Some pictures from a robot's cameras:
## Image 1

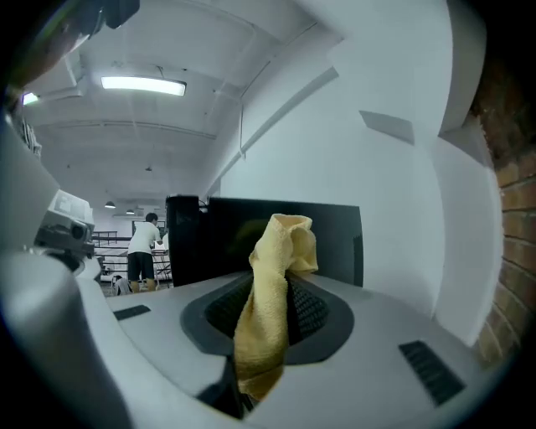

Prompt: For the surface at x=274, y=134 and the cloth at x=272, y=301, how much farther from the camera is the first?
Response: about 95.5cm

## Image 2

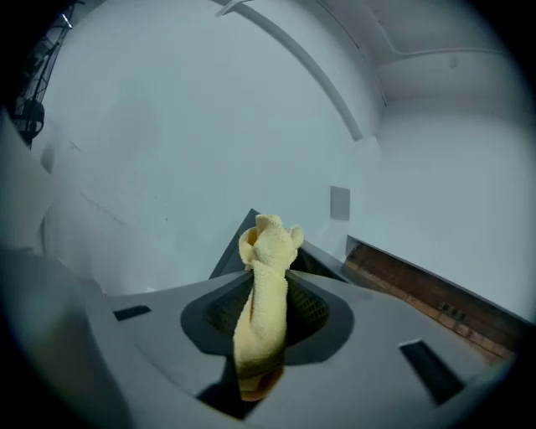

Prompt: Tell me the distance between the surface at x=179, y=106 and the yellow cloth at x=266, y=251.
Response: about 61.4cm

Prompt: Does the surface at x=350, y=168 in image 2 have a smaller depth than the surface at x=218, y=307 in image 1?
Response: nope

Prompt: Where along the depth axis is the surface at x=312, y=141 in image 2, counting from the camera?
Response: about 66.5cm

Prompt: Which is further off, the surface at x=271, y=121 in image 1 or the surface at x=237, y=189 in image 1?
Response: the surface at x=237, y=189 in image 1

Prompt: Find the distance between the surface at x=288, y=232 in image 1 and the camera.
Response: about 10.7cm

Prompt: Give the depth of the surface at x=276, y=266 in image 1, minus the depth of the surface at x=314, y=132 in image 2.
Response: -56.1cm

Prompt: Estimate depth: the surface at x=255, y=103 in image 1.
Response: about 129.6cm

